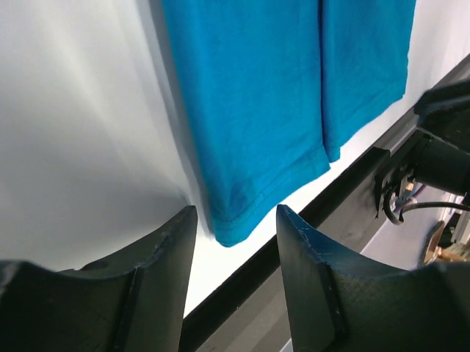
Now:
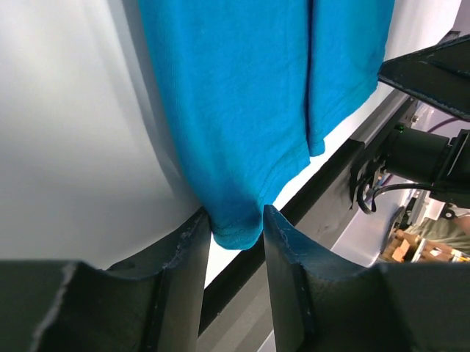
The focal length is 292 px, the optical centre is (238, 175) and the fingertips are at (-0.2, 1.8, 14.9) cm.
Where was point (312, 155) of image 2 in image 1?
[331, 160]
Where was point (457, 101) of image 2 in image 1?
out of view
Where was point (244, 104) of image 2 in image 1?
[258, 110]
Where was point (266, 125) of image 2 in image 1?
[281, 130]
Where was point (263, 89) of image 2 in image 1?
[274, 97]
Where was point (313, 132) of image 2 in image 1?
[330, 137]
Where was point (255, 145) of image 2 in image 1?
[267, 147]
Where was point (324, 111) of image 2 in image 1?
[341, 118]
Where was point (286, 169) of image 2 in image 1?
[301, 171]
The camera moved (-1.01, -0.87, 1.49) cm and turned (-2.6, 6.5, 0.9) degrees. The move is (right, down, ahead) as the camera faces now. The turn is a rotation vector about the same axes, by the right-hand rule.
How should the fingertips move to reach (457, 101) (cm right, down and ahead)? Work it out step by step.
Same point in image 1: out of view, so can't triangulate
Depth by eye ≈ 21.1 cm
Right of the camera = (x − centre x) × depth / focal length = (457 − 238) × 21.1 / 292 = 15.8 cm
Down from the camera = (y − centre y) × depth / focal length = (101 − 175) × 21.1 / 292 = -5.3 cm
Offset = (right, down, depth) − fingertips = (15.8, -5.3, 21.1) − (-0.2, 1.8, 14.9) = (16.0, -7.1, 6.2) cm
Between the fingers? no
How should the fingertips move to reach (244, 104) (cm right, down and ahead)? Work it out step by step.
Same point in image 1: (258, 110)
Lens distortion: small
Without the rotation = (258, 110) rotated by (2.6, -6.5, -0.9) degrees = (224, 96)
Parallax in x = 224 − 244 = -20 px
Pixels from centre = 224 − 238 = -14 px
Depth = (focal length × move right − pixels from centre × move ahead) / parallax = (292 × (-1.01) − (-14) × 1.49) / (-20) = (-294.92 − (-20.86)) / (-20) = -274.06 / (-20) = 13.7 cm
Right of the camera = (x − centre x) × depth / focal length = (244 − 238) × 13.7 / 292 = 0.3 cm
Down from the camera = (y − centre y) × depth / focal length = (104 − 175) × 13.7 / 292 = -3.3 cm
Offset = (right, down, depth) − fingertips = (0.3, -3.3, 13.7) − (-0.2, 1.8, 14.9) = (0.5, -5.1, -1.2) cm
Between the fingers? no
